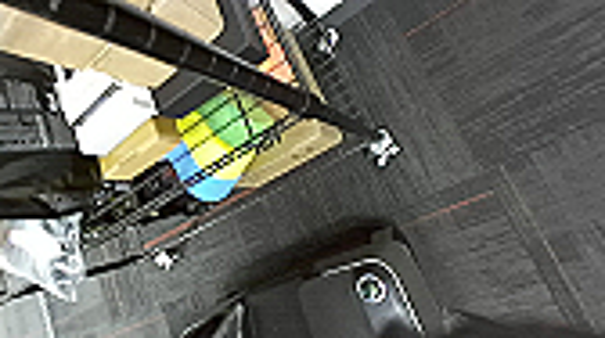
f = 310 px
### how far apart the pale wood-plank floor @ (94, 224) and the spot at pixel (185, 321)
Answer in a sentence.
I don't see any pale wood-plank floor in this image.

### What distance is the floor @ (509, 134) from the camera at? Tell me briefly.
30.4 inches, roughly.

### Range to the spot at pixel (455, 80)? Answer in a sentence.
It's about 32.5 inches away.

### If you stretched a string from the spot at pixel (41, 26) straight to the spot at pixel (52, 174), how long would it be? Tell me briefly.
About 12.9 inches.

